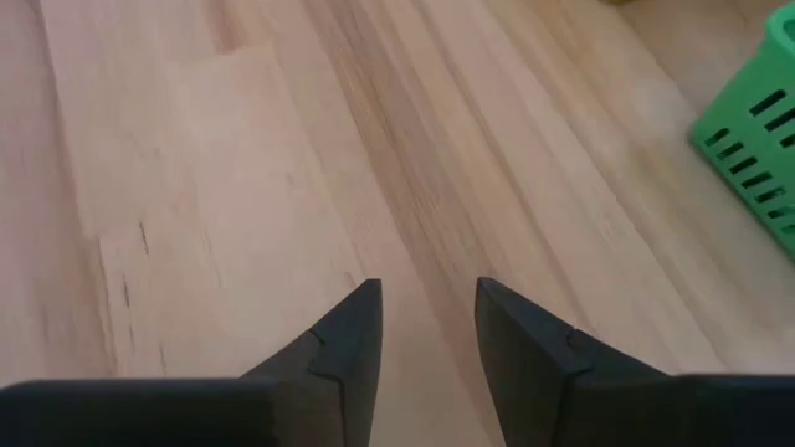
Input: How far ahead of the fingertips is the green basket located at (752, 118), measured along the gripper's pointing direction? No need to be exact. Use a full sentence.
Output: In the pointing direction, the distance still to close between the jaws and the green basket located at (752, 118) is 5 centimetres.
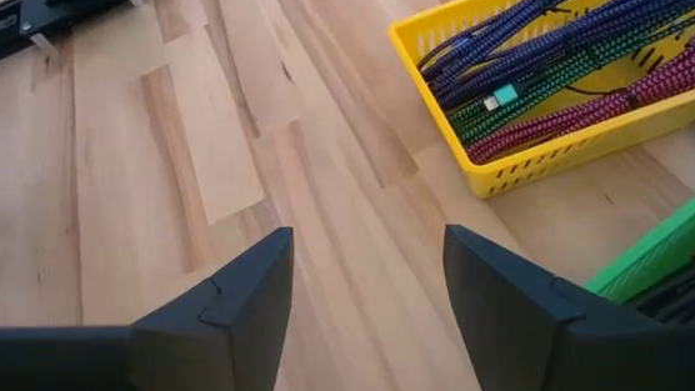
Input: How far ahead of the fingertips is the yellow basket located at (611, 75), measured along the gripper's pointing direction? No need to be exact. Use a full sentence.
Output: In the pointing direction, the distance still to close between the jaws and the yellow basket located at (611, 75) is 16 centimetres.
